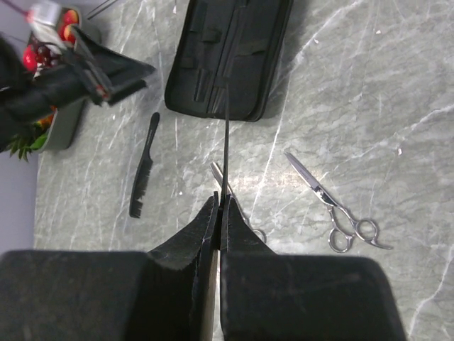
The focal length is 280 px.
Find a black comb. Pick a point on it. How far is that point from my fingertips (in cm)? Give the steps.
Where the fingertips would meet: at (222, 203), depth ≈ 14.9 cm
Black comb: at (140, 181), depth ≈ 53.5 cm
Forward = object depth - fingertip depth = 53.5 - 14.9 = 38.6 cm
Right of the fingertips ≈ -17.0 cm
Down from the fingertips ≈ 0.6 cm
Total distance = √(forward² + right² + down²) = √(38.6² + (-17.0)² + 0.6²) = 42.2 cm
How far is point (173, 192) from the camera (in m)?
0.488
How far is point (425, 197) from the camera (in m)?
0.300
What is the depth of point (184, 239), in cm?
8.8
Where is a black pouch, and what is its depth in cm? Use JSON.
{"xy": [230, 42], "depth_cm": 44.6}
